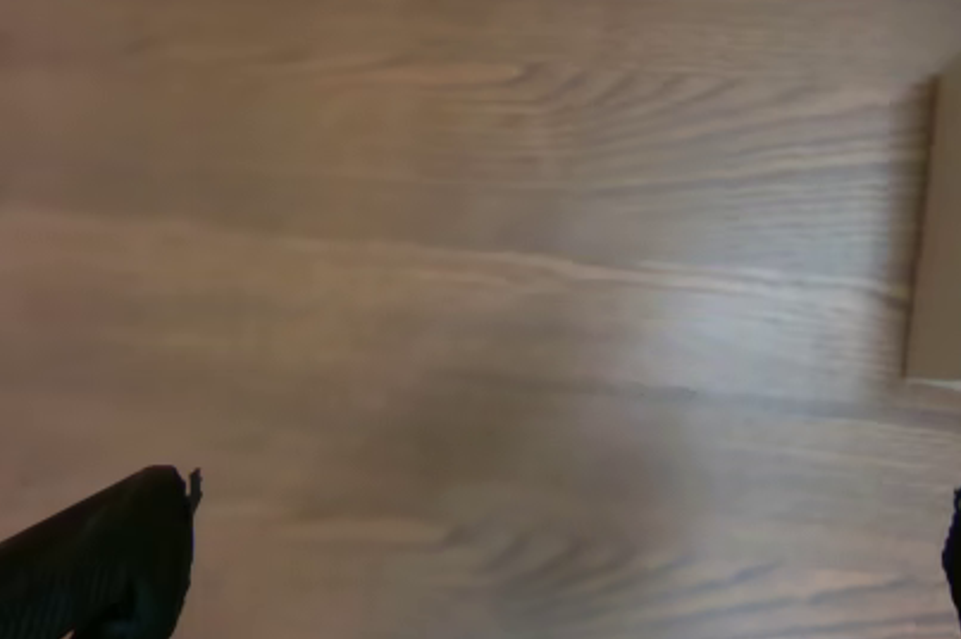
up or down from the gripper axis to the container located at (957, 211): Down.
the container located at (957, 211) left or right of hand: Right.
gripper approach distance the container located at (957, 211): 29.9 centimetres.
